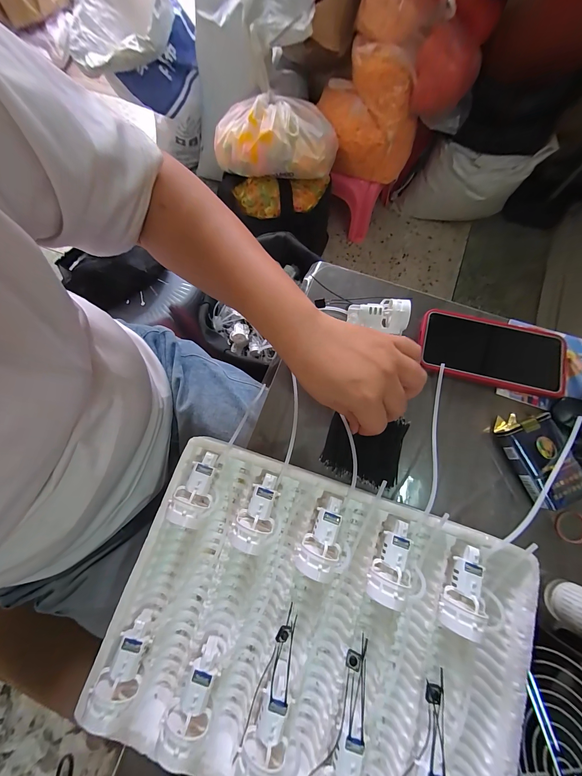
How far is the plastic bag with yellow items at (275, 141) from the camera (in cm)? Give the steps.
Edge pixels: (214, 138), (337, 139)
Real size ≈ 38.1 cm
Size in the image = √((337 − 214)² + (139 − 138)²) = 123 px
Focal length ≈ 280 px
Distance from the camera = focal length × real size ÷ size in the image = 280 × 38.1 ÷ 123 = 86.7 cm
